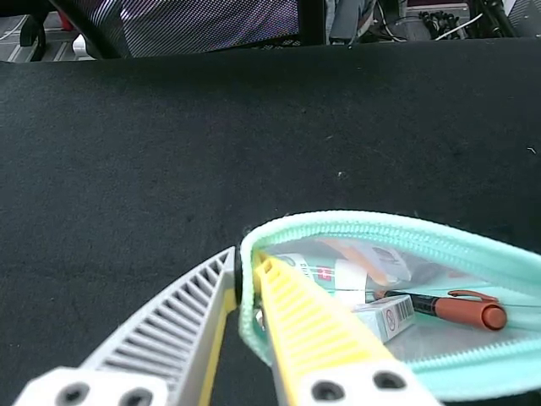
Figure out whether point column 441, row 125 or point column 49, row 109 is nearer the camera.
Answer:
Point column 441, row 125
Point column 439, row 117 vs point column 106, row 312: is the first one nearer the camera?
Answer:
No
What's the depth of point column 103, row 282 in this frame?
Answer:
33.9 cm
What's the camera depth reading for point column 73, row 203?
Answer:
38.1 cm
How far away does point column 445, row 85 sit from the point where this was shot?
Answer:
39.6 cm
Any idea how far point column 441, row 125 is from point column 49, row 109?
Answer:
42.3 cm
